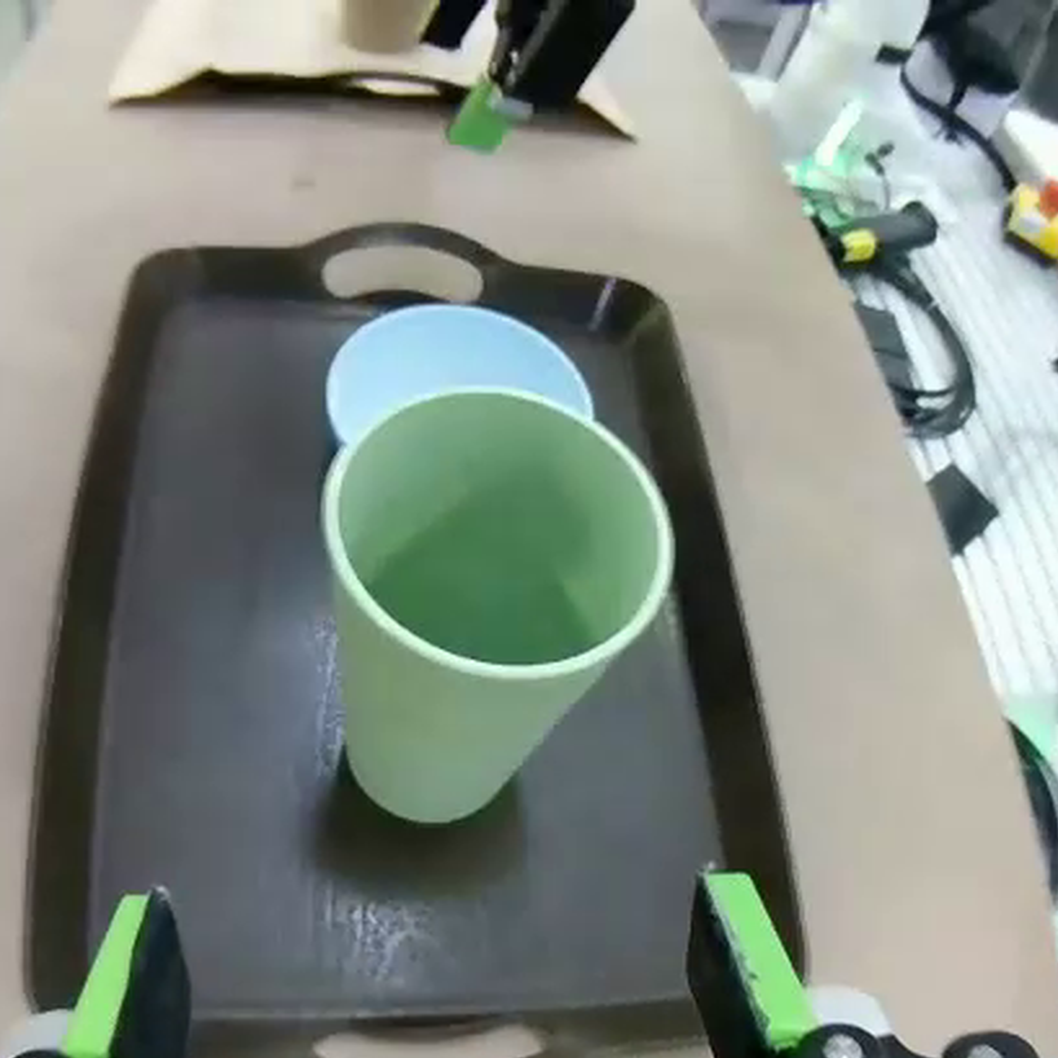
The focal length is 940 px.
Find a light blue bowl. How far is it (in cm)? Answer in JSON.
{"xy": [410, 355], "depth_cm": 40.1}
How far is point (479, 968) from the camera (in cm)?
33.6
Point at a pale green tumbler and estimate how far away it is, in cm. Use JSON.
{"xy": [497, 531], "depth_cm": 29.6}
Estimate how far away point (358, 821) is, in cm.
35.4
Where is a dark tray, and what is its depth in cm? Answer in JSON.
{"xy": [192, 743], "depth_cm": 35.4}
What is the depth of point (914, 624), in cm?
45.8
